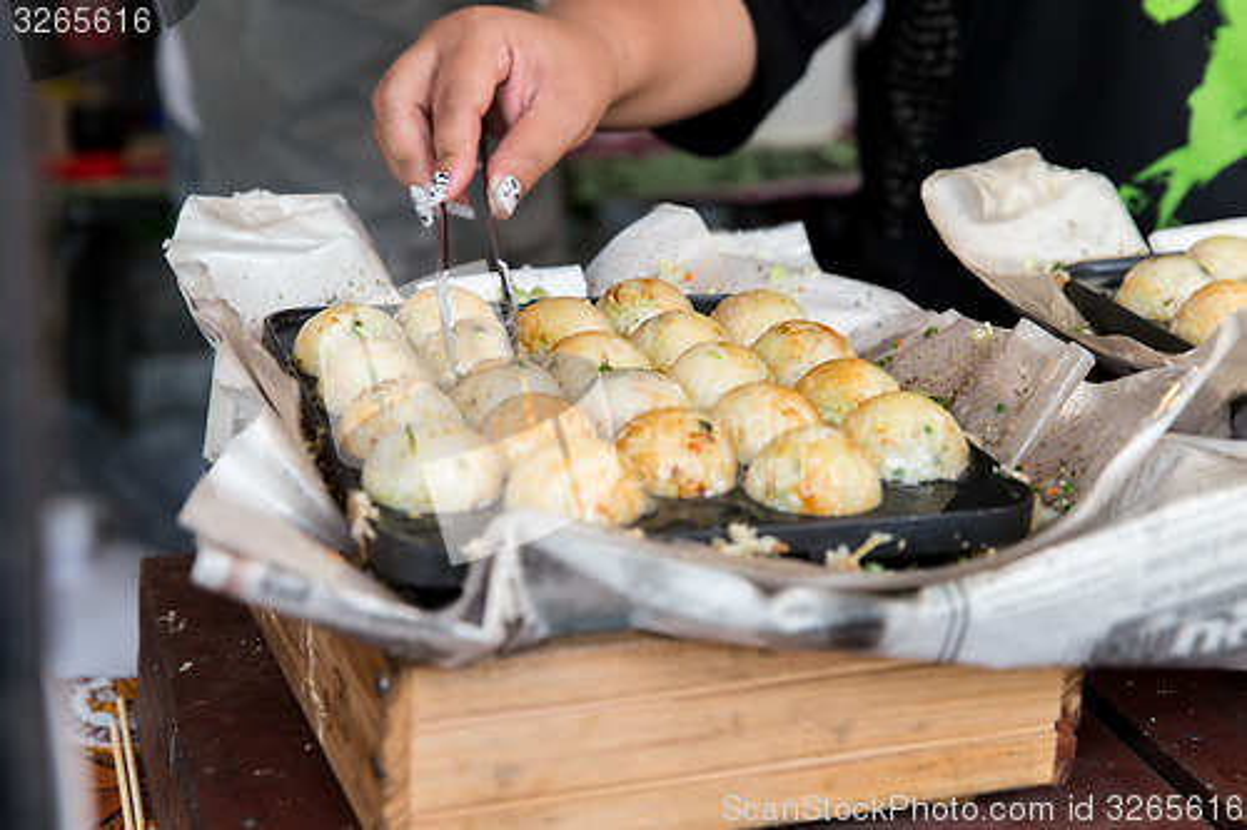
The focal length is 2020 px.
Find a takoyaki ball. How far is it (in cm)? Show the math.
Position in the image: (577, 484)
Edges: (512, 474), (644, 492)
Size in the image = √((644 − 512)² + (492 − 474)²) = 133 px
True size ≈ 4.0 cm
Depth = focal length × true size / size in the image = 2020 × 4.0 / 133 = 60.8 cm
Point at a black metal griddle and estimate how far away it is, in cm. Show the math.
Position in the image: (894, 524)
Edges: (325, 472), (1021, 532)
Size in the image = √((1021 − 325)² + (532 − 472)²) = 699 px
True size ≈ 21.4 cm
Depth = focal length × true size / size in the image = 2020 × 21.4 / 699 = 61.8 cm
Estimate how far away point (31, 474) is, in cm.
35.6
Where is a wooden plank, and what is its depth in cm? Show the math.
Position in the image: (729, 734)
Edges: (415, 763), (1058, 699)
Size in the image = √((1058 − 415)² + (763 − 699)²) = 646 px
True size ≈ 19.4 cm
Depth = focal length × true size / size in the image = 2020 × 19.4 / 646 = 60.7 cm
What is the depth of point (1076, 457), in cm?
70.6
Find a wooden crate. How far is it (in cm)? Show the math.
Position in the image: (667, 731)
Edges: (308, 716), (1071, 739)
Size in the image = √((1071 − 308)² + (739 − 716)²) = 763 px
True size ≈ 22.8 cm
Depth = focal length × true size / size in the image = 2020 × 22.8 / 763 = 60.4 cm
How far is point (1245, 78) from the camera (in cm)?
97.4
